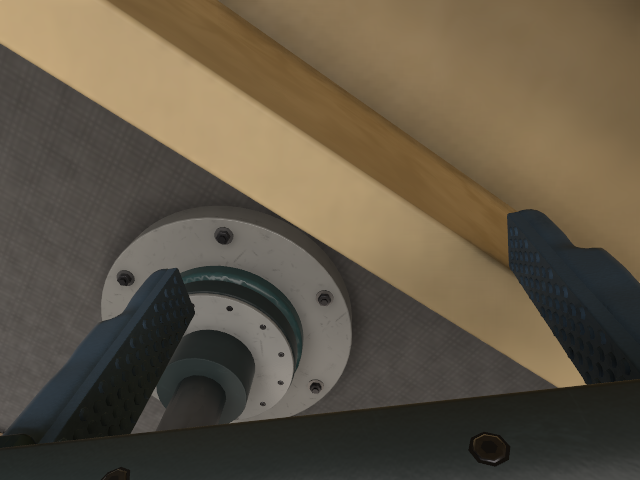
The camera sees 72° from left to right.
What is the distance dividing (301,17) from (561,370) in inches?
9.01

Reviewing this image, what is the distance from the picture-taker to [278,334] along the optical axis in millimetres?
583

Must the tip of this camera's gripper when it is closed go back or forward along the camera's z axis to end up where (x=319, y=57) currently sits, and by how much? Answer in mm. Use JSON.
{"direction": "forward", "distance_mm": 120}

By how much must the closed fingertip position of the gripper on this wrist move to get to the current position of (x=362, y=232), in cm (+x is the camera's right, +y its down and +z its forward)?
(0.7, -1.2, -0.6)

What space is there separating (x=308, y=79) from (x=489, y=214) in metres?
0.113

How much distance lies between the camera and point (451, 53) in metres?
0.267

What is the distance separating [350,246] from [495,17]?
0.634ft

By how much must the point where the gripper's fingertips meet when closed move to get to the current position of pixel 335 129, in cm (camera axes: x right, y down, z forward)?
(-0.1, -5.0, 1.2)

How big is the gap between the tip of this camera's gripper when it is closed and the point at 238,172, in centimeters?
4.6

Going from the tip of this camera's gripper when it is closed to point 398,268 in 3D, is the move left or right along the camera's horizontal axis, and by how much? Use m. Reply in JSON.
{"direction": "right", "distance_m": 0.020}

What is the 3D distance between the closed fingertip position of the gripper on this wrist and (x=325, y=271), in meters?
0.461

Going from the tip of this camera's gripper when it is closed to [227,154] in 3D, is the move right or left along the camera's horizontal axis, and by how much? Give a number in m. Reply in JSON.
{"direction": "left", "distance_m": 0.035}

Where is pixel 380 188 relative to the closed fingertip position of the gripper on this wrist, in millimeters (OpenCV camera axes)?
(12, -25, -13)

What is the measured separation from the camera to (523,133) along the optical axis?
284mm

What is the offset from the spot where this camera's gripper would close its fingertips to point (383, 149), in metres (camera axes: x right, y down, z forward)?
(0.021, -0.048, 0.038)

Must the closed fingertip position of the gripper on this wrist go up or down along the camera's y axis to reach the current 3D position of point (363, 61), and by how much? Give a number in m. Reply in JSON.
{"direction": "up", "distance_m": 0.118}

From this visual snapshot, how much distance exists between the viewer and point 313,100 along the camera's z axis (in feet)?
0.608

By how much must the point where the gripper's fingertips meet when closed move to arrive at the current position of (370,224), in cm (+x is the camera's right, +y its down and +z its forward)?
(1.0, -1.4, -0.8)

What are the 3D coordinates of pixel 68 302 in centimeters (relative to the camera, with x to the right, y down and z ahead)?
(-40.7, 10.1, 71.8)

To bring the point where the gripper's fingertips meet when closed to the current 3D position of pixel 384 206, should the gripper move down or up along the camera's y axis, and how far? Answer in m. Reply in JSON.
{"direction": "up", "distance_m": 0.020}
